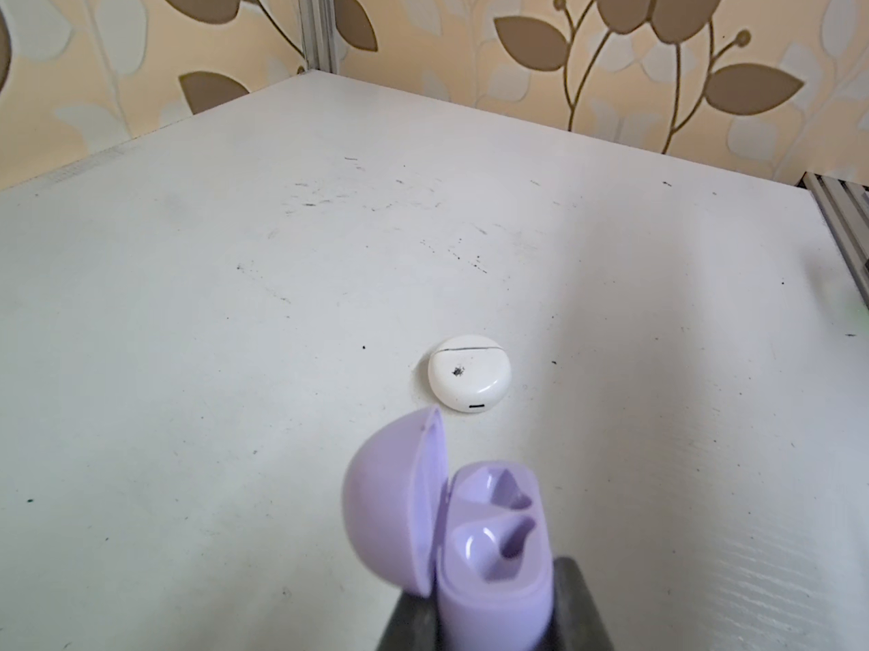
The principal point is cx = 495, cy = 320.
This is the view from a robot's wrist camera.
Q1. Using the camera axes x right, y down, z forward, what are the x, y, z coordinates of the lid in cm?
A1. (-1.9, 2.7, 8.4)

